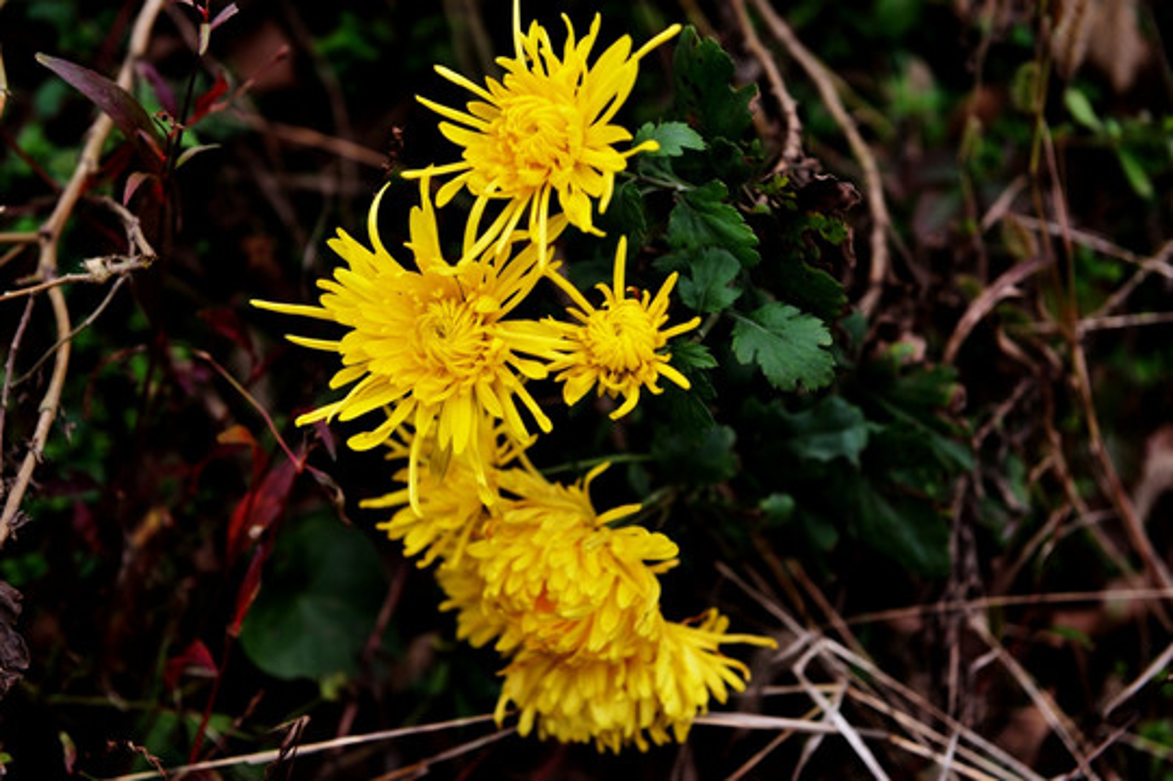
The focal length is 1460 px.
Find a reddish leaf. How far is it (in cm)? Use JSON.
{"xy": [107, 100], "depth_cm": 34.0}
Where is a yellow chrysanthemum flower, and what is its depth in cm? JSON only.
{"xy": [428, 339], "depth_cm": 31.7}
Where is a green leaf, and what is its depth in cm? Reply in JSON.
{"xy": [315, 602], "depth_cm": 43.6}
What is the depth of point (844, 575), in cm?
43.0
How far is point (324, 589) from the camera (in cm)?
43.9
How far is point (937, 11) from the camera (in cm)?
49.5
